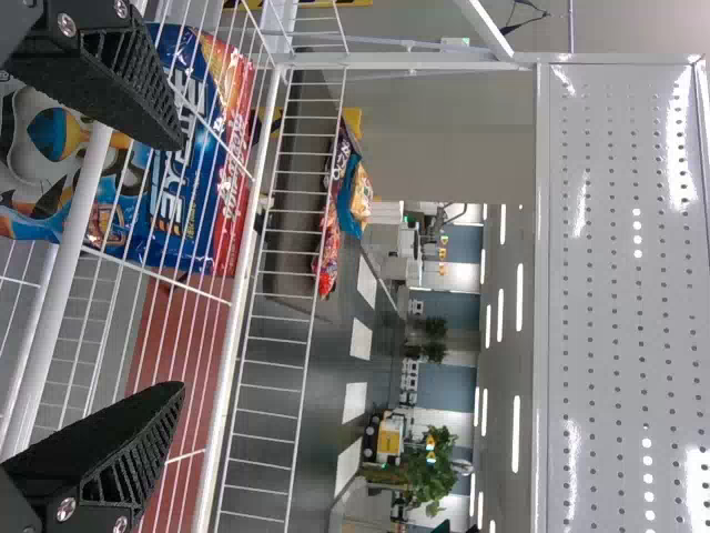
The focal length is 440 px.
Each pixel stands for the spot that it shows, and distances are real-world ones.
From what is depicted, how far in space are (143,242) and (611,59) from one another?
0.579m

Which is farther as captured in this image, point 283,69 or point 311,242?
point 311,242

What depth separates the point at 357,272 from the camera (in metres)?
6.221

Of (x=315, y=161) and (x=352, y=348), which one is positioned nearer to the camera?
(x=315, y=161)

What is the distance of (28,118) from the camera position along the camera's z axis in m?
0.436

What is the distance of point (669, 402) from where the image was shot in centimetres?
42.4

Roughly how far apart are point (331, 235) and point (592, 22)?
135.7 centimetres

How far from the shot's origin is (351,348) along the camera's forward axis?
19.882ft

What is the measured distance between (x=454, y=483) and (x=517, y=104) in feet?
23.538

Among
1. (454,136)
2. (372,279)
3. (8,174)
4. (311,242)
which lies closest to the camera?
(8,174)

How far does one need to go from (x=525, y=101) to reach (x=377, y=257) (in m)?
5.596

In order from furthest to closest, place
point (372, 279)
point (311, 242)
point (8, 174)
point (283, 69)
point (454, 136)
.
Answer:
1. point (372, 279)
2. point (454, 136)
3. point (311, 242)
4. point (283, 69)
5. point (8, 174)

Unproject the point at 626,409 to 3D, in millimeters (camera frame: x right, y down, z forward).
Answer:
(263, 144, 428)

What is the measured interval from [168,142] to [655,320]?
47.7 centimetres

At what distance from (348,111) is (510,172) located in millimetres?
819

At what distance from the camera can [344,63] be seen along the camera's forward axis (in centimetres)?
58.3

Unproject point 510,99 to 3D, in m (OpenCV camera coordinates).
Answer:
(0.582, -0.636, 1.677)

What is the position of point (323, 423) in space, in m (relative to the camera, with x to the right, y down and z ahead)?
(-0.410, 1.797, 4.904)

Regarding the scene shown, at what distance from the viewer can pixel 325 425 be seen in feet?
16.438

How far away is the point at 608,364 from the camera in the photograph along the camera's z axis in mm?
439

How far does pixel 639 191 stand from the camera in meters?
0.475

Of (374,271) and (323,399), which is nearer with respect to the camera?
(323,399)

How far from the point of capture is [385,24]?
6.267ft
